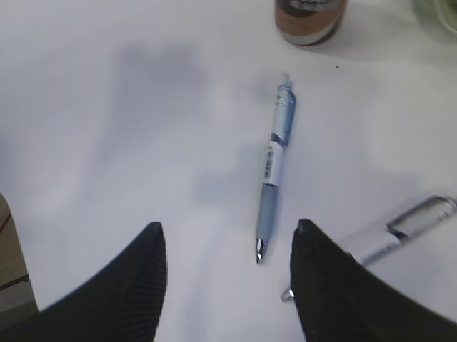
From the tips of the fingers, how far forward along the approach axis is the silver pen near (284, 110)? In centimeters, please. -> 17.1
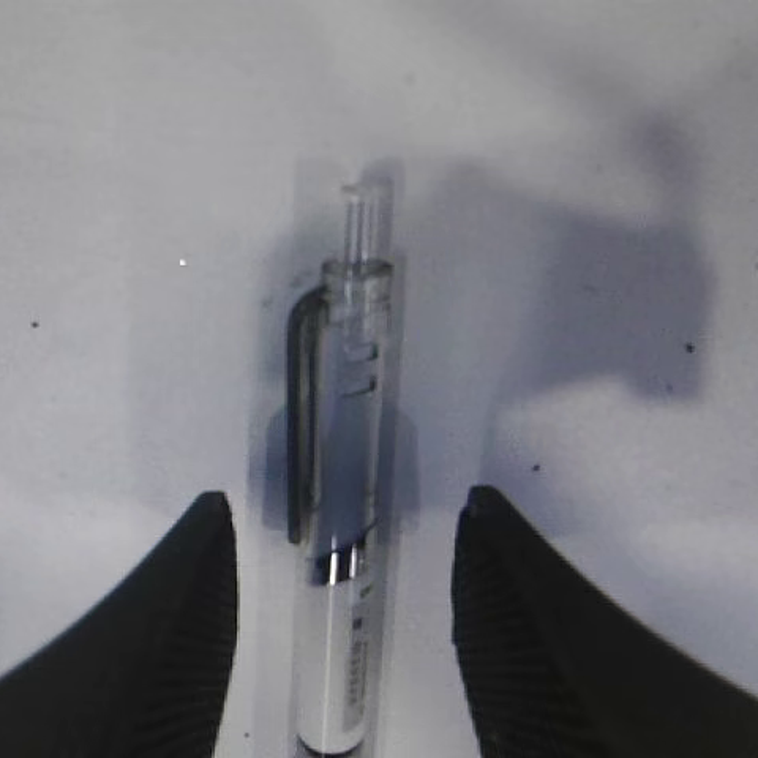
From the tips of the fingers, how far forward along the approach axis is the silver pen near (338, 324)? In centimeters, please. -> 1.0
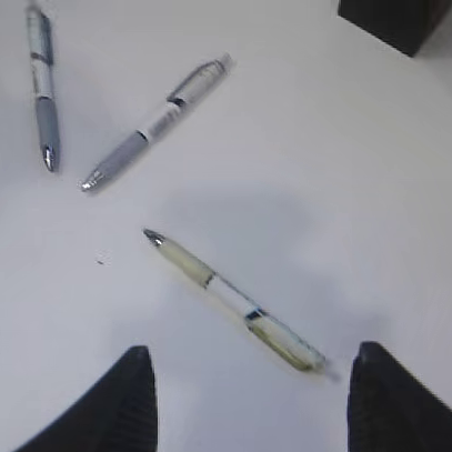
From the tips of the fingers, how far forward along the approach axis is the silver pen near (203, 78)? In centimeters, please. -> 31.5
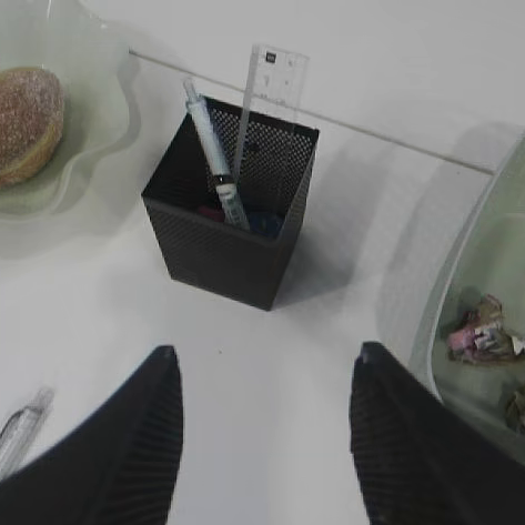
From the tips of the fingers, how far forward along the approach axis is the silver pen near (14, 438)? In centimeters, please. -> 14.2
